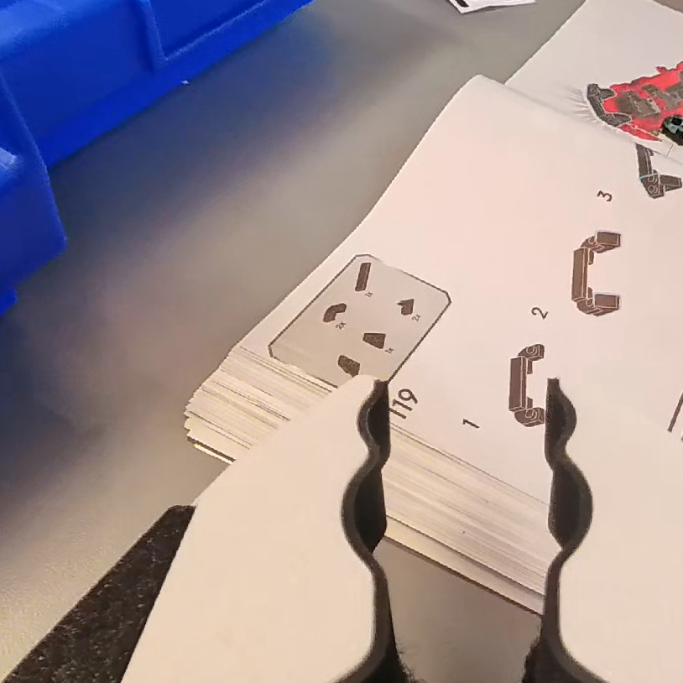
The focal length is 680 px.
> Find the depth of the point at <61, 337>.
A. 41.1 cm B. 80.9 cm C. 159.3 cm D. 20.9 cm
D
> Let me know the depth of the point at <589, 179>.
A. 12.1 cm B. 24.2 cm
B
> What's the distance from my viewpoint to the point at <143, 176>?
A. 73.5 cm B. 43.5 cm C. 15.2 cm D. 25.7 cm
D
> Depth reading at the point at <615, 143>?
A. 25.3 cm B. 51.3 cm
A
> What is the distance between the camera and the point at <254, 467>?
A. 10.4 cm B. 4.9 cm
A
> Could you tell me how far apart the point at <567, 526> and the point at <143, 176> really are?
A. 20.4 cm B. 14.6 cm
A
> Is the point at <675, 492> at less than 6 cm from the camera?
A. Yes B. No
B
